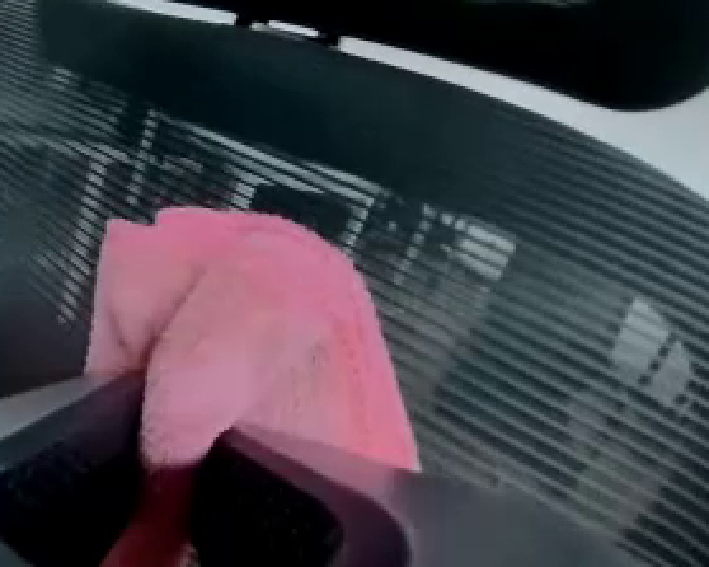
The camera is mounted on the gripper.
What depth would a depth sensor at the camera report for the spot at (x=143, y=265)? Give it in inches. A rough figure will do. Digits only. 4
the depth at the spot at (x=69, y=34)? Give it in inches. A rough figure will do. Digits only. 5
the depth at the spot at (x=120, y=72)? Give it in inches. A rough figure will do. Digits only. 5
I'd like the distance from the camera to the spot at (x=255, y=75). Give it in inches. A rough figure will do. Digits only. 5
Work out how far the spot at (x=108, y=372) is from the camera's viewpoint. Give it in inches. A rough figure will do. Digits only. 3
